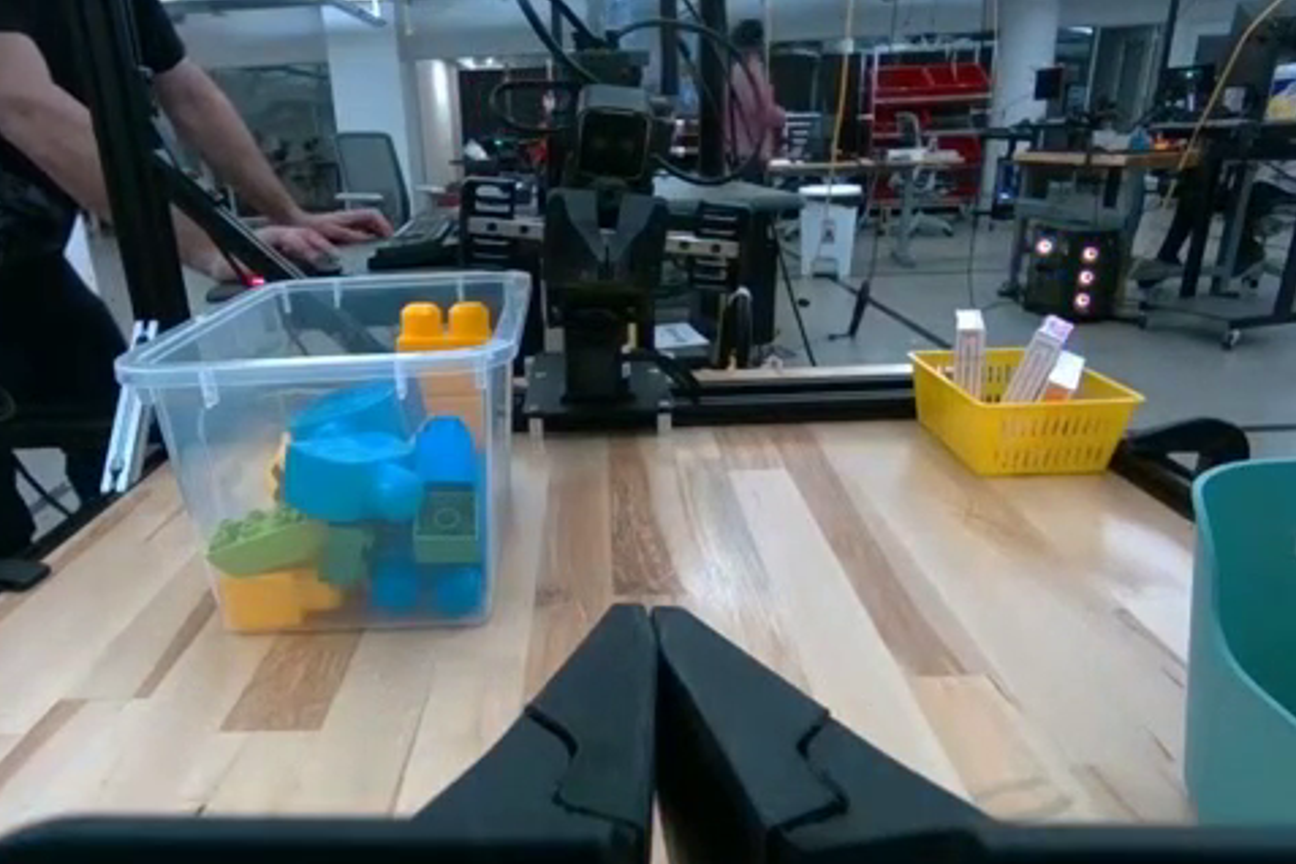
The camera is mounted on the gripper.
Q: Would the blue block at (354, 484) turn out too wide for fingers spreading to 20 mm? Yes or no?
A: yes
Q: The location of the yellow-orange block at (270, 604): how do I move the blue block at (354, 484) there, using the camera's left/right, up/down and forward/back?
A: 52 mm to the left, 62 mm down, 32 mm forward
